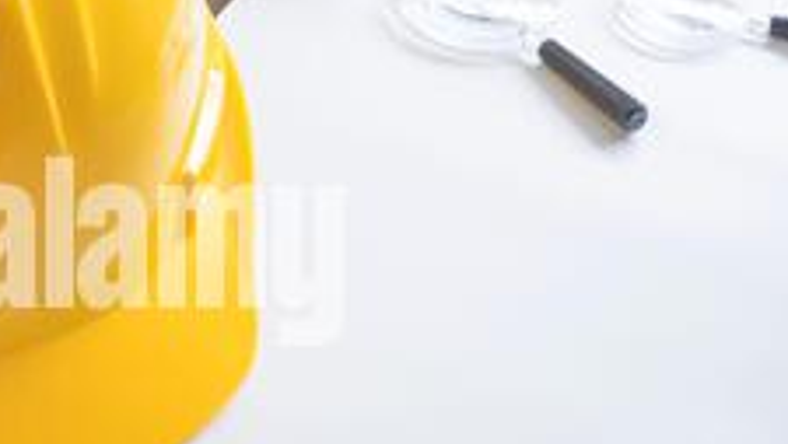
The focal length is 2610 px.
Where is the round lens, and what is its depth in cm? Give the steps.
Location: (474, 5)
Endpoints: (394, 5), (558, 5)
Size in pixels = 558 − 394 = 164 px
Physical size ≈ 6.4 cm
Distance from the camera = focal length × physical size ÷ size in pixels = 2610 × 6.4 ÷ 164 = 101.9 cm
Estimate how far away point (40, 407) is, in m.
0.83
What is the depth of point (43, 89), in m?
0.79
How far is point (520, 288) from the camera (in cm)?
89.4
